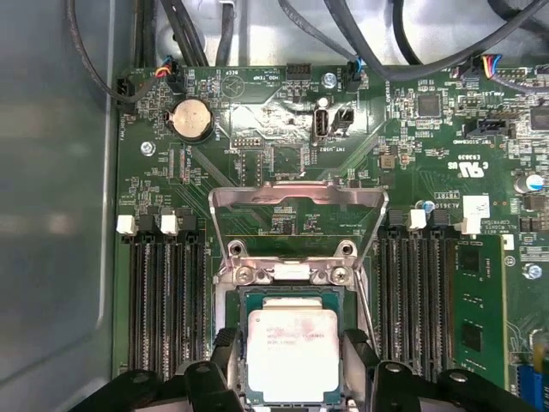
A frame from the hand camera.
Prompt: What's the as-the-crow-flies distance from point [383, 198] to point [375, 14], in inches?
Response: 4.3 inches.

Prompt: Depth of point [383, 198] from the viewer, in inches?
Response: 6.7 inches.

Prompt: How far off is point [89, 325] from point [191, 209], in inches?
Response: 2.8 inches.

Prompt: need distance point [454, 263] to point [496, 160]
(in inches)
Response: 2.3 inches.

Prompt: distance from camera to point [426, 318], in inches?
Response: 6.5 inches.

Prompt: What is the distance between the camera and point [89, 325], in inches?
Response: 6.1 inches.

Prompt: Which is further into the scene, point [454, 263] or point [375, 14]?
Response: Point [375, 14].

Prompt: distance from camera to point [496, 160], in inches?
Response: 6.8 inches.

